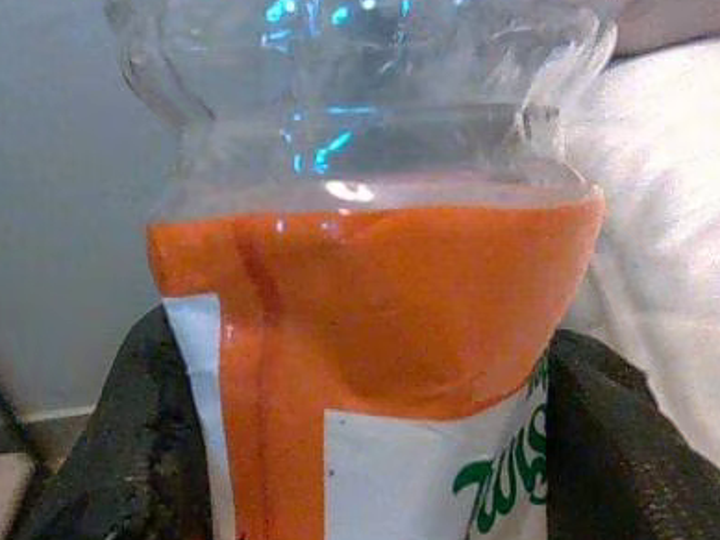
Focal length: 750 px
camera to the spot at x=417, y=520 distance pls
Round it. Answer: 7 centimeters.
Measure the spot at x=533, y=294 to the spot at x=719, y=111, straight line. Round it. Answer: 52 centimeters.
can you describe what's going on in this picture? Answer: a clear plastic container with an orange and white wrapper is seen up close, with dark gripper fingers on both sides of it. there's green lettering on the white part of the wrapper. behind it there's a plain greyish wall on the left and something white and soft-looking on the right.
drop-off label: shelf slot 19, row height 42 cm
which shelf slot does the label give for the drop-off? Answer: the label says shelf slot 19.
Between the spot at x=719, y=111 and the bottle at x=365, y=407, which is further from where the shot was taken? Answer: The spot at x=719, y=111.
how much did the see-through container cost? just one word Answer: unknown
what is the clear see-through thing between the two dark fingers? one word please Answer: bottle
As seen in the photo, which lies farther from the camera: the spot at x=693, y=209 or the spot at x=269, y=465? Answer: The spot at x=693, y=209.
